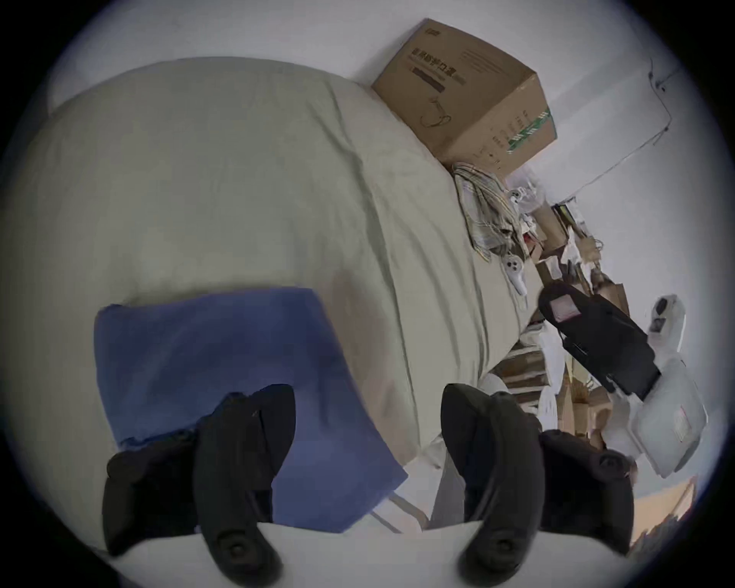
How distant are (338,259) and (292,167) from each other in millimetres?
159

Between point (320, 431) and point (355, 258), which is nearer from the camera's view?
point (320, 431)

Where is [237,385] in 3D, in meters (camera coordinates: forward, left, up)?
(0.142, 0.102, -0.071)

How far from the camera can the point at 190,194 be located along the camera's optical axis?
6.78 inches

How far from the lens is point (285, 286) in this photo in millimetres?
202

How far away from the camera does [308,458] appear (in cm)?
15.1

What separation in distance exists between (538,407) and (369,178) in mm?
784

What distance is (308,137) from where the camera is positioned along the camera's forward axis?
312 millimetres

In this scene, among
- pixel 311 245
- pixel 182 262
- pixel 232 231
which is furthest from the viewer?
pixel 311 245

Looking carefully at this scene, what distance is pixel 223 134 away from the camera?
0.724 ft

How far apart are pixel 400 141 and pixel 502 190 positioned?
14.18 inches

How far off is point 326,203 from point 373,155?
0.220m

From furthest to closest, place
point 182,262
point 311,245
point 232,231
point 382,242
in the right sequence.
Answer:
point 382,242 > point 311,245 > point 232,231 > point 182,262

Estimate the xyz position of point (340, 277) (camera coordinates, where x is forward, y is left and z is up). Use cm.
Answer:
(23.9, 3.0, 1.9)

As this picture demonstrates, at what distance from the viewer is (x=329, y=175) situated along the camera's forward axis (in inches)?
11.66

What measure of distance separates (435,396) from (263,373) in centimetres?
20.4

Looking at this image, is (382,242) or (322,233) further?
(382,242)

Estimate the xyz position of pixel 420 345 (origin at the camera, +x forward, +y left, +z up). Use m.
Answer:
(0.265, -0.067, -0.064)

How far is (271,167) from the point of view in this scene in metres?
0.245

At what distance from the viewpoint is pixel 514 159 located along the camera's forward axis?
70.8 centimetres

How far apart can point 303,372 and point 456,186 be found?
2.158 ft

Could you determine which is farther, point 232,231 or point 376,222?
point 376,222

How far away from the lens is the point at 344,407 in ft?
0.604
